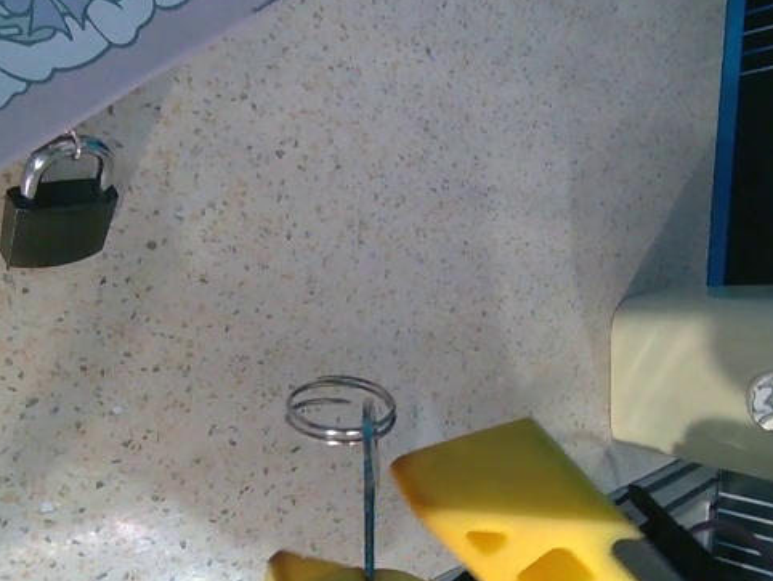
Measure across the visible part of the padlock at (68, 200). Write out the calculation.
True size ≈ 3.1 cm
Endpoints: (5, 200), (116, 200)
Size in pixels = 116 - 5 = 111 px
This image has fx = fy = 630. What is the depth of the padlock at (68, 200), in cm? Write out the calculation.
Distance from the camera = focal length × true size / size in pixels = 630 × 3.1 / 111 = 17.6 cm
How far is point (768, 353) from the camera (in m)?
0.39
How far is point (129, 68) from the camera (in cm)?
14.9
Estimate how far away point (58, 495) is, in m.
0.22
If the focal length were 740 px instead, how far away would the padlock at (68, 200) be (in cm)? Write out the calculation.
Distance from the camera = focal length × true size / size in pixels = 740 × 3.1 / 111 = 20.7 cm
